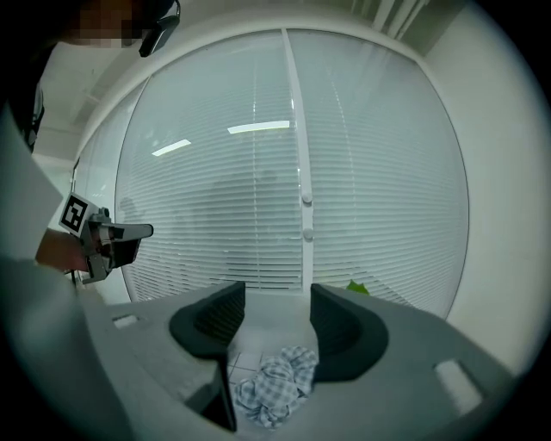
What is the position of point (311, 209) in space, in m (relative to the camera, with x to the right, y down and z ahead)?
(0.110, -0.031, 0.396)

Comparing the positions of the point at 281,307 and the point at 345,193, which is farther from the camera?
the point at 345,193

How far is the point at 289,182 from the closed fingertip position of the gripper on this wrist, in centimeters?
37.1

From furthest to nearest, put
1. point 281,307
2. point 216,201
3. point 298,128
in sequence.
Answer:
1. point 216,201
2. point 298,128
3. point 281,307

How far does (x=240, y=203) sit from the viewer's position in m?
0.444

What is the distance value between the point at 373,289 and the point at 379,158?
510mm

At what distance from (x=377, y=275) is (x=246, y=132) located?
0.740 meters

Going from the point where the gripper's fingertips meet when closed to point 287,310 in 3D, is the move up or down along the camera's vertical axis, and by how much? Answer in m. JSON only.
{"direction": "down", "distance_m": 0.171}

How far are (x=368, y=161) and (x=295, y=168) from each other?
27.7 cm

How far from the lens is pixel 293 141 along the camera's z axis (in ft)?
1.368

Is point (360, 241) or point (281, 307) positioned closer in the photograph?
point (281, 307)

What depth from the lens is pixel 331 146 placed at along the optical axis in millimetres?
403

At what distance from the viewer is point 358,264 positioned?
40.9 cm

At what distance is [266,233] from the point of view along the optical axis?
0.442 meters

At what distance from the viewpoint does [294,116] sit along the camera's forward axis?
39.8 centimetres

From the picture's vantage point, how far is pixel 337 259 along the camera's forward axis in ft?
1.357

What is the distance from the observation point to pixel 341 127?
0.396m

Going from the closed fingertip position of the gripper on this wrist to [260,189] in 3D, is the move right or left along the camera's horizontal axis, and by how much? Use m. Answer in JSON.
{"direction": "left", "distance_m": 0.046}

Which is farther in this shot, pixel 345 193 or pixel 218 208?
pixel 218 208

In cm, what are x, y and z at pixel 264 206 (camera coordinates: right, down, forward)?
(-3.8, -4.6, 43.8)

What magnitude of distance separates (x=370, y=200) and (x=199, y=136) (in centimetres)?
71.4

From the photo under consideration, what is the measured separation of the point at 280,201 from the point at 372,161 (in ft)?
1.233

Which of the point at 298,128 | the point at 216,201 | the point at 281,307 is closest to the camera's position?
the point at 281,307

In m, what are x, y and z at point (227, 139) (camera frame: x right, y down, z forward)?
(-0.185, -0.310, 0.436)

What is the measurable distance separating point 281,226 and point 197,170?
0.395m

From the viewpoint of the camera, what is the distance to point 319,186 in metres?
0.410

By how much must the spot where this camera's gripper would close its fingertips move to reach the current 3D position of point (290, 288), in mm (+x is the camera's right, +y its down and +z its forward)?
(60, 196, 333)
